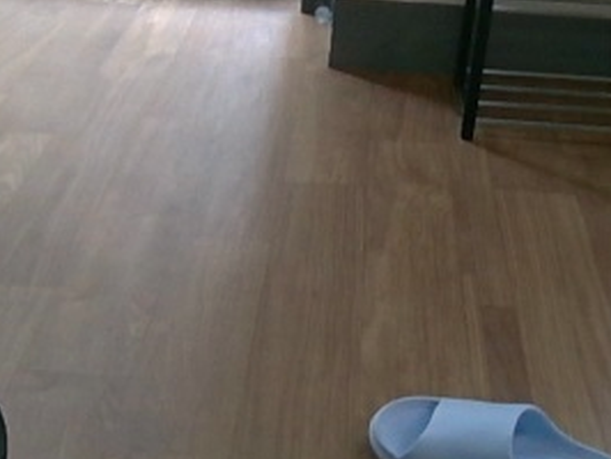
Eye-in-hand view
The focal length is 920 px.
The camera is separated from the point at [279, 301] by 0.919 m.
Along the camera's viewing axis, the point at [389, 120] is 1.278 m out.
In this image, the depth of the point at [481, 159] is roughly 1.178 m.
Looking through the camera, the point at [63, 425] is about 0.773 m away.
